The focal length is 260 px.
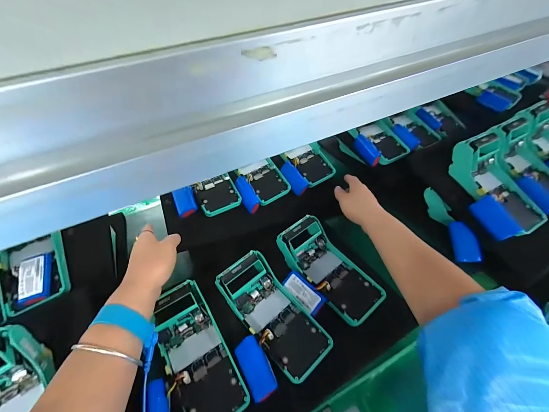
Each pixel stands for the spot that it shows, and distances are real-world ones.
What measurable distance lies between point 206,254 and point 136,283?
0.191 m

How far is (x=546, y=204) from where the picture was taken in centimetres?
42.3

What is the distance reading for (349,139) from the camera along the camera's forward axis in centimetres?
58.6

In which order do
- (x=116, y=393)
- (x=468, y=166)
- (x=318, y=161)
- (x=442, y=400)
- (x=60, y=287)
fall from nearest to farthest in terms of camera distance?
(x=442, y=400) → (x=116, y=393) → (x=60, y=287) → (x=468, y=166) → (x=318, y=161)

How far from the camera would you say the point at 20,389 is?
277 mm

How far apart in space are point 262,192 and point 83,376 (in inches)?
14.32

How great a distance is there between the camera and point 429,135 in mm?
615

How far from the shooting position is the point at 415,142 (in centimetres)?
55.8

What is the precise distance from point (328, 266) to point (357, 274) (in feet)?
0.147

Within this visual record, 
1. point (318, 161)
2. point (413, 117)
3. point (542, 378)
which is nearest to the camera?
point (542, 378)

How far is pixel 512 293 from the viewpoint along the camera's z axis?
23.4cm

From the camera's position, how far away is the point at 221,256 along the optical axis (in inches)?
19.52

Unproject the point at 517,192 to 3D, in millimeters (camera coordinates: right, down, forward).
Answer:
(413, -23, 439)

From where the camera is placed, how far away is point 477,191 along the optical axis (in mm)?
430

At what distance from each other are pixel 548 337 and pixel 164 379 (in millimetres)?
380

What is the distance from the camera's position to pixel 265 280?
39.0 cm

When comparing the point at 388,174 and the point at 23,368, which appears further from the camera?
the point at 388,174

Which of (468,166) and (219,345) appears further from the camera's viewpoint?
(468,166)

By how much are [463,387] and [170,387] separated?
305 millimetres

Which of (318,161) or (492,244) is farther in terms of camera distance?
(318,161)

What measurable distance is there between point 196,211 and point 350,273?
291mm

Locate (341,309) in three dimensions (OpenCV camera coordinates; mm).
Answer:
(95, 147, 366)

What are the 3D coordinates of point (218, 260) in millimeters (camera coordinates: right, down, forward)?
(-106, 104, 493)
